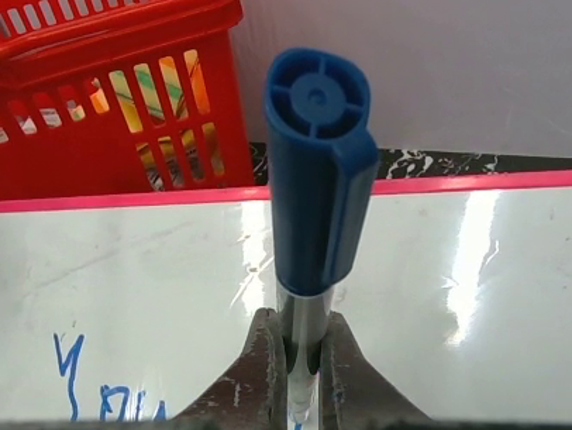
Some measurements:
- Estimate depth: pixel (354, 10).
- Close to 21.2 in.
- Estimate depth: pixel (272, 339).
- Close to 4.8 in.
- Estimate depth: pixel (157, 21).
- Close to 12.6 in.
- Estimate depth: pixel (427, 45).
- Close to 20.7 in.
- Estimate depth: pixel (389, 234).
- Close to 8.2 in.
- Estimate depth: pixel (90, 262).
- Close to 9.8 in.
